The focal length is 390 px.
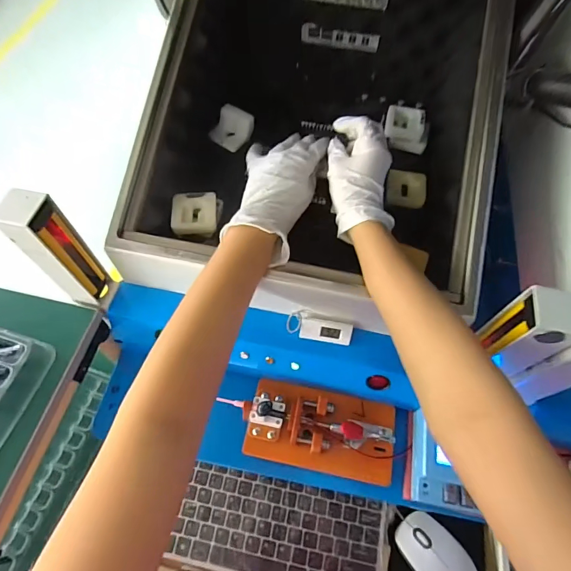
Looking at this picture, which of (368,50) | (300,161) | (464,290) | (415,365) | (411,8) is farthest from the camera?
(368,50)

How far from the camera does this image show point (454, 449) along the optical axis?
0.874 feet

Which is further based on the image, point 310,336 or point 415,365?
point 310,336

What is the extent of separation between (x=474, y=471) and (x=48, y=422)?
0.385 metres

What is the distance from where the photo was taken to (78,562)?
201 mm

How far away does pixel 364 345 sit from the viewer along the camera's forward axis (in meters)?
0.438

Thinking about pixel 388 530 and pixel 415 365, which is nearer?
pixel 415 365

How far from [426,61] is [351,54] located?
109 millimetres

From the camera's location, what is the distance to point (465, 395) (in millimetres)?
273

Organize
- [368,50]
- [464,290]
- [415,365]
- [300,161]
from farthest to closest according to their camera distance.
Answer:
[368,50], [300,161], [464,290], [415,365]

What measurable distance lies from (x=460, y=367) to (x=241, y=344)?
0.795ft

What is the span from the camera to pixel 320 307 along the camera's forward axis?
1.446ft

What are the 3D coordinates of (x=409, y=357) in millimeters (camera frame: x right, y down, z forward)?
(104, 60, 324)

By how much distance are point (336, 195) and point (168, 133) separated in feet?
0.673

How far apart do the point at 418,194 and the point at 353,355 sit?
0.220 m

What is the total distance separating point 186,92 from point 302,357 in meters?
0.337

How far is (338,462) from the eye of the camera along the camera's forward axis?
43.3 cm

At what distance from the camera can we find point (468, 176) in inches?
16.24

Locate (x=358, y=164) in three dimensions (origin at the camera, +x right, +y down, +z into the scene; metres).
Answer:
(0.077, -0.127, 0.407)

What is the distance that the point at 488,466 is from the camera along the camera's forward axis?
24.4 centimetres

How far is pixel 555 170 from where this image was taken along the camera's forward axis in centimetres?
45.0

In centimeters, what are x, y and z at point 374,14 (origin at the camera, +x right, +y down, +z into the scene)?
(12.3, -37.3, 53.3)

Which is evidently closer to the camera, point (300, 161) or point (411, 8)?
point (300, 161)
